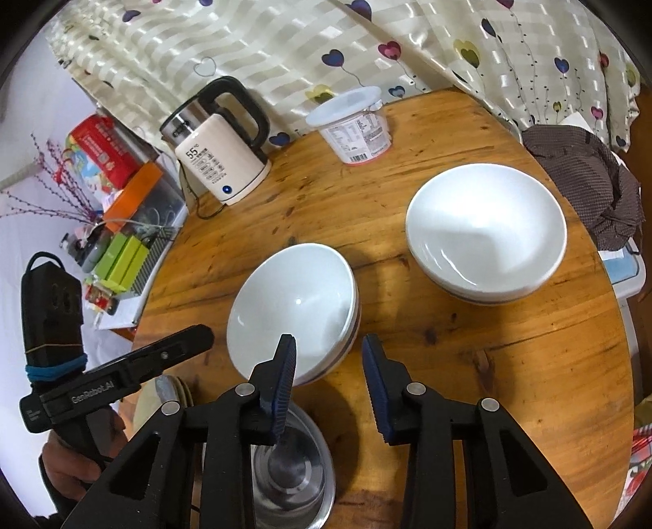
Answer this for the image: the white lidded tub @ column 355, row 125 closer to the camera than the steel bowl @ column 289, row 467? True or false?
False
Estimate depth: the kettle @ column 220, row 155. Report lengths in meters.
0.412 m
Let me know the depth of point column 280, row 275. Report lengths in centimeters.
21.1 cm
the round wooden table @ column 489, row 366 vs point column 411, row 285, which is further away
Point column 411, row 285
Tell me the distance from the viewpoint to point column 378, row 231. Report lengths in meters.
0.255 m
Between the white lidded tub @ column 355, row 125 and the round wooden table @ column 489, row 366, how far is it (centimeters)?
30.3 cm
